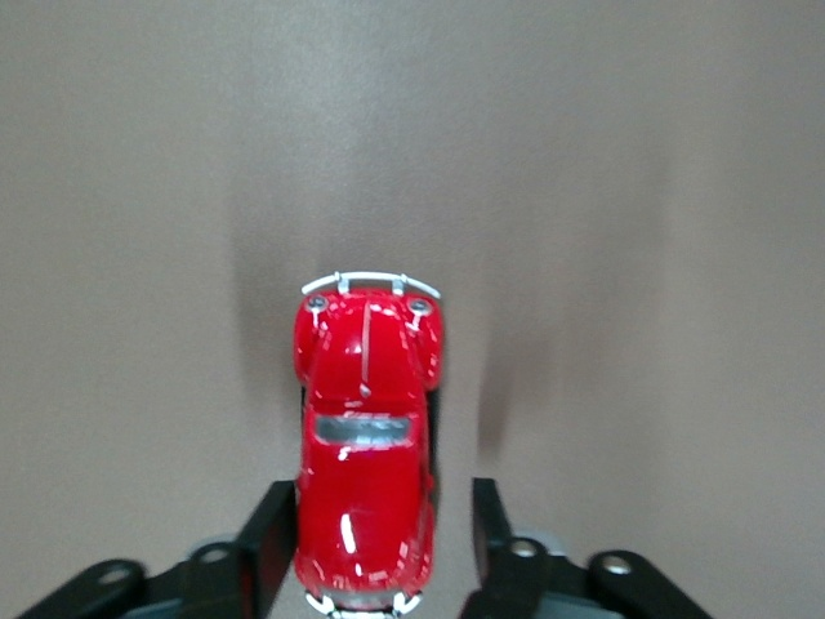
Do you know how far the fingertips are from the red beetle toy @ (368, 440)? Tell me briefly. 4.3 centimeters from the fingertips.
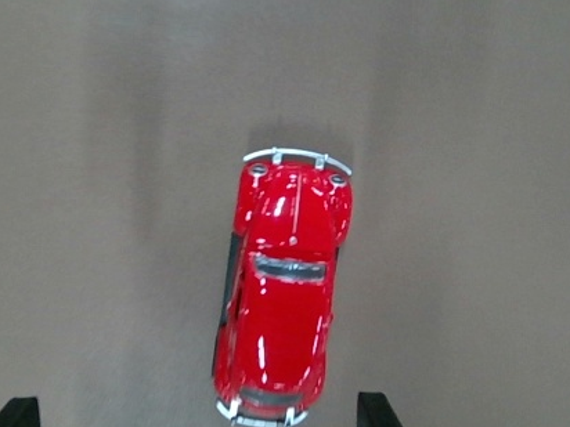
Do you know how far the fingertips are from the red beetle toy @ (278, 295)? Tell me briefly. 5.0 centimeters from the fingertips.
